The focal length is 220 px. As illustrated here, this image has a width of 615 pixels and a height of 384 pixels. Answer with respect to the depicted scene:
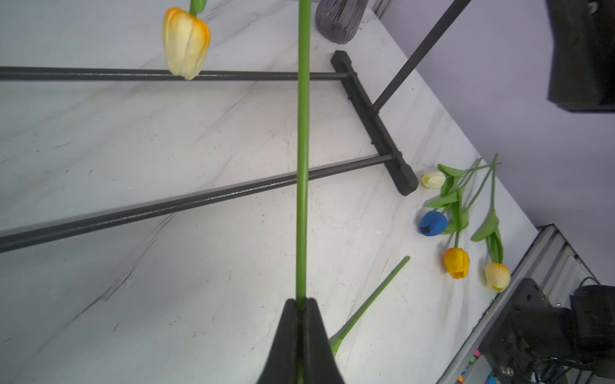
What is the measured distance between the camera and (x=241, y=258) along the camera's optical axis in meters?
0.257

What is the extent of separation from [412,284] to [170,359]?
313 mm

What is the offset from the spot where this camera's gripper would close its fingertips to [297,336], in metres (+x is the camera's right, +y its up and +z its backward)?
(-0.002, 0.004, 0.023)

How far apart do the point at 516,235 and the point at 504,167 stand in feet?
0.598

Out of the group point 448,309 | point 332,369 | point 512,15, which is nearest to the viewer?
point 332,369

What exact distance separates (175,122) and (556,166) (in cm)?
76.1

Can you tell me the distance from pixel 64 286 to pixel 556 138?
832mm

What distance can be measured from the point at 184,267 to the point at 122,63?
0.935 ft

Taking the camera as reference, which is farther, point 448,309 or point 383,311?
point 448,309

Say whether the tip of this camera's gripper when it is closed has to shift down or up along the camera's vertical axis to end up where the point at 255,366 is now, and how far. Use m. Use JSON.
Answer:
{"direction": "down", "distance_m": 0.119}

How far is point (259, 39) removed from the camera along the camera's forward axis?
0.422 meters

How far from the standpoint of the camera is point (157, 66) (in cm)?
32.1

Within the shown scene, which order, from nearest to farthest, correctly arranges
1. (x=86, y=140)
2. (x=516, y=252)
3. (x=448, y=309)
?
(x=86, y=140) → (x=448, y=309) → (x=516, y=252)

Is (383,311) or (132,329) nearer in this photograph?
(132,329)

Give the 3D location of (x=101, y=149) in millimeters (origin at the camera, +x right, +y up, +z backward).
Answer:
(-235, 43, -251)

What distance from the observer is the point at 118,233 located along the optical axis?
226 millimetres

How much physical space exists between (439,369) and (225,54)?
551 mm

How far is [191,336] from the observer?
0.700 ft

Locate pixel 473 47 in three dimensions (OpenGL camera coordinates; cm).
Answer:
(42.3, 32.9, -53.2)

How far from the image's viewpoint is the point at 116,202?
23.6 cm

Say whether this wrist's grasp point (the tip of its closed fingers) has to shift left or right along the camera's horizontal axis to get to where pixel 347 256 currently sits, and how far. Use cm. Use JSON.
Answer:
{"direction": "right", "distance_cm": 6.2}

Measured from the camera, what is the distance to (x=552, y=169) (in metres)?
0.484

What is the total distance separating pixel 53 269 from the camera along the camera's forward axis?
198 millimetres

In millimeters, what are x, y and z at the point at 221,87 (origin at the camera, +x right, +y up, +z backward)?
(-130, 153, -345)

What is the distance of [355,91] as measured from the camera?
0.434 metres

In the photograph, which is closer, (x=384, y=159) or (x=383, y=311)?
(x=383, y=311)

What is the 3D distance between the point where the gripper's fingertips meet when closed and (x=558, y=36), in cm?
17.5
